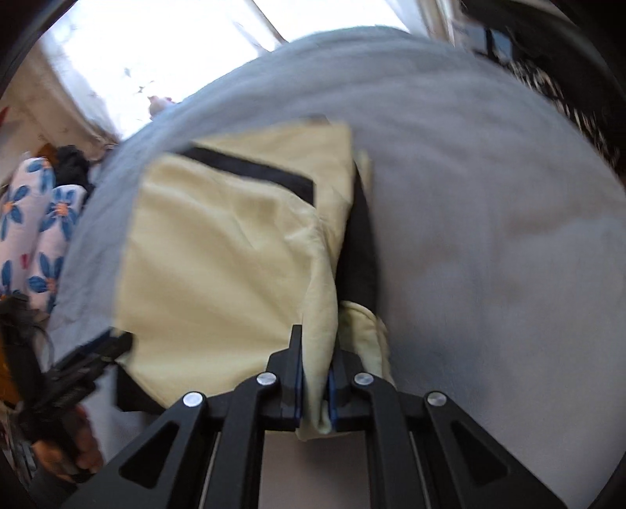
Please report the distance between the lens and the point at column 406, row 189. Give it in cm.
The depth is 20.2 cm.
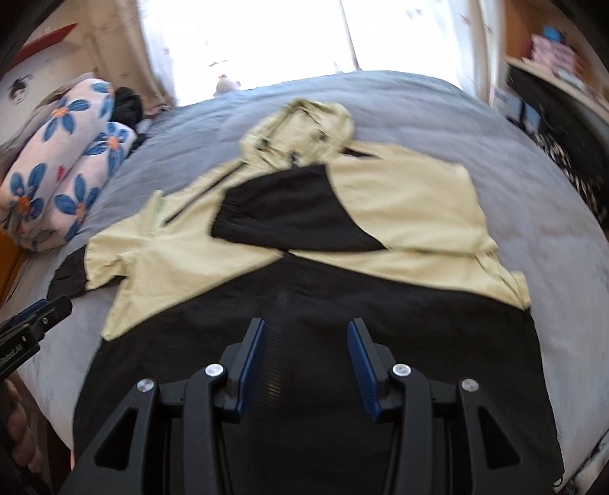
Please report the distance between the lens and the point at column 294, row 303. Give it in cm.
The depth is 24.8 cm.
